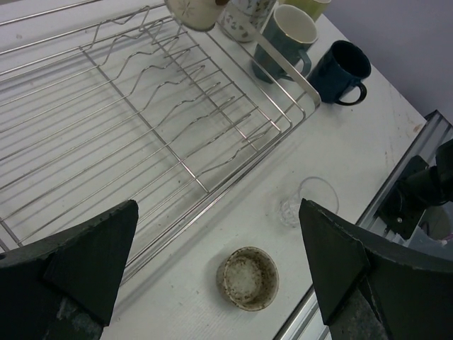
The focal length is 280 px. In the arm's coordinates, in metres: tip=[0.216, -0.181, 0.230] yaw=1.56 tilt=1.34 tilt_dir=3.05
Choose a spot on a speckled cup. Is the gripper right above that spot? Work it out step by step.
Speckled cup: pixel (248, 275)
Where the gripper would land: (163, 272)
Gap right in the picture ≈ 0.110 m
Gap up in the picture ≈ 0.000 m
Picture right, in the arm's axes = (cos(yaw), sin(yaw)) = (cos(1.56), sin(1.56)) = (0.011, 1.000)
Picture up, in the arm's axes = (-sin(yaw), cos(yaw)) = (-1.000, 0.011)
Move = gap right · picture right + gap up · picture up = 0.110 · (0.011, 1.000) + 0.000 · (-1.000, 0.011) = (0.001, 0.110) m
Goal = tip + move = (0.216, -0.181) + (0.001, 0.110) = (0.217, -0.071) m
Length of the move = √(0.001² + 0.110²) = 0.110 m
Lined up (within 0.02 m)? 0.110 ≥ 0.02, so no
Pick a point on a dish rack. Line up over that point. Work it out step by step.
Dish rack: pixel (126, 106)
Where the gripper would land: (163, 272)
Gap right in the picture ≈ -0.078 m
Gap up in the picture ≈ 0.226 m
Picture right, in the arm's axes = (cos(yaw), sin(yaw)) = (cos(1.56), sin(1.56)) = (0.011, 1.000)
Picture up, in the arm's axes = (-sin(yaw), cos(yaw)) = (-1.000, 0.011)
Move = gap right · picture right + gap up · picture up = -0.078 · (0.011, 1.000) + 0.226 · (-1.000, 0.011) = (-0.227, -0.076) m
Goal = tip + move = (0.216, -0.181) + (-0.227, -0.076) = (-0.011, -0.257) m
Length of the move = √((-0.227)² + (-0.076)²) = 0.239 m
Lined up already (within 0.02 m)? 0.239 ≥ 0.02, so no
